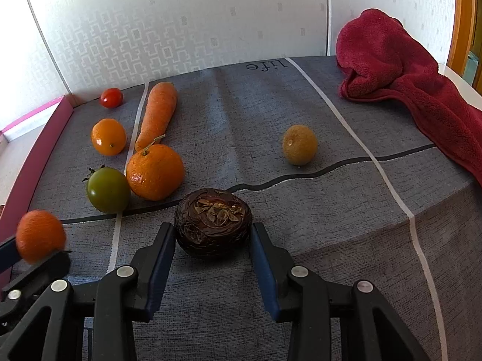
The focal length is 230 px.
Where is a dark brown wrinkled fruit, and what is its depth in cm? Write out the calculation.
Pixel: (213, 220)
Opposite edges: (174, 217), (249, 230)
Span in pixels = √((249 - 174)² + (230 - 217)²) = 76 px
Actual span ≈ 4.1 cm
Distance = focal length × actual span / span in pixels = 230 × 4.1 / 76 = 12.4 cm
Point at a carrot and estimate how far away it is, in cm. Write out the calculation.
Pixel: (162, 101)
Opposite edges: (144, 114), (169, 121)
Span in pixels = √((169 - 144)² + (121 - 114)²) = 26 px
Actual span ≈ 2.4 cm
Distance = focal length × actual span / span in pixels = 230 × 2.4 / 26 = 21.2 cm
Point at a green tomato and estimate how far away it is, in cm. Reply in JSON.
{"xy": [108, 190], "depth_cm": 13.8}
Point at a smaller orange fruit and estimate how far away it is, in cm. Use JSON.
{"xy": [108, 136], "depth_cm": 18.3}
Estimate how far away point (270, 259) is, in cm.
8.6
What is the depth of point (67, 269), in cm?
11.2
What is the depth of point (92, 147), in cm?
21.8
